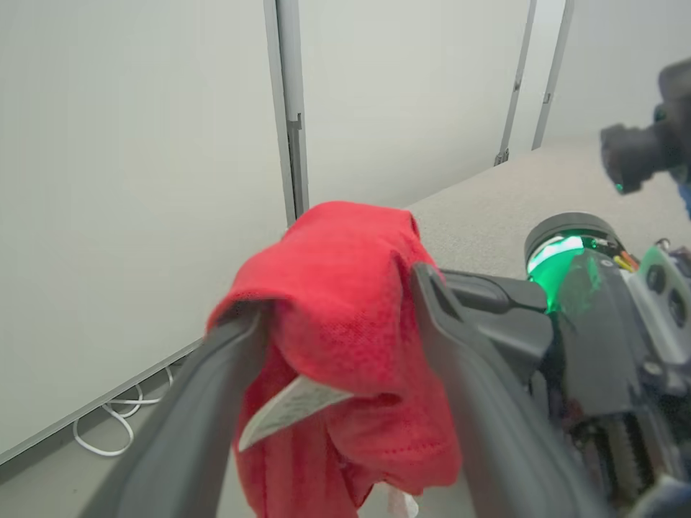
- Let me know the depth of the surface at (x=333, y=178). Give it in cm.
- I'd estimate 89.0 cm.
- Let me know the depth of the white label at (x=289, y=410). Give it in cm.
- I'd estimate 9.7 cm.
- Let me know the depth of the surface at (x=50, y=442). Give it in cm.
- I'd estimate 66.2 cm.
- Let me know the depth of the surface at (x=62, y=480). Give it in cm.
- I'd estimate 60.6 cm.
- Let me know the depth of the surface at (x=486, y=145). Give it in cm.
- I'd estimate 138.5 cm.
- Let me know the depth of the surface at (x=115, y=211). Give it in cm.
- I'd estimate 56.4 cm.
